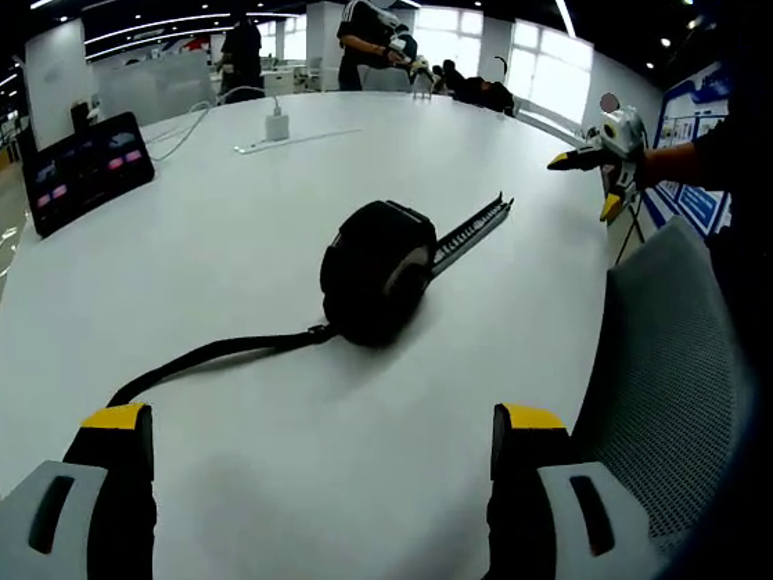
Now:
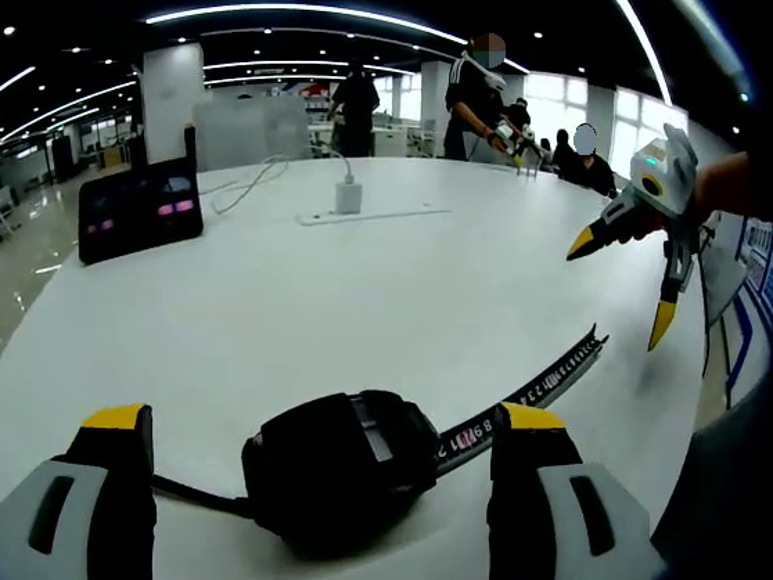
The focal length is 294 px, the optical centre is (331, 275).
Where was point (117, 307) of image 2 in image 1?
[104, 253]
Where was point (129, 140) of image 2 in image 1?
[16, 136]
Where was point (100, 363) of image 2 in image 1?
[114, 299]
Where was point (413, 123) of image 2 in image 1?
[299, 63]
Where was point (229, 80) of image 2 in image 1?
[109, 51]
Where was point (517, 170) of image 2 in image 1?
[413, 95]
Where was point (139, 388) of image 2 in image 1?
[170, 298]
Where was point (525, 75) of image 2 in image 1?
[417, 9]
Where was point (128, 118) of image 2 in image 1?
[11, 114]
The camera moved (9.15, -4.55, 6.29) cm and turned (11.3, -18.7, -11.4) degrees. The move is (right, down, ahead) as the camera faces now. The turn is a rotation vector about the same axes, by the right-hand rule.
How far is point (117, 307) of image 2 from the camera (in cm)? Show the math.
Match in image 1: (104, 253)
Lens distortion: too large to triangulate
Depth ≈ 27.6 cm
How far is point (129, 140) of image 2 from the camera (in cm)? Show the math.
Match in image 1: (16, 136)
Lens distortion: too large to triangulate
Depth ≈ 391.1 cm
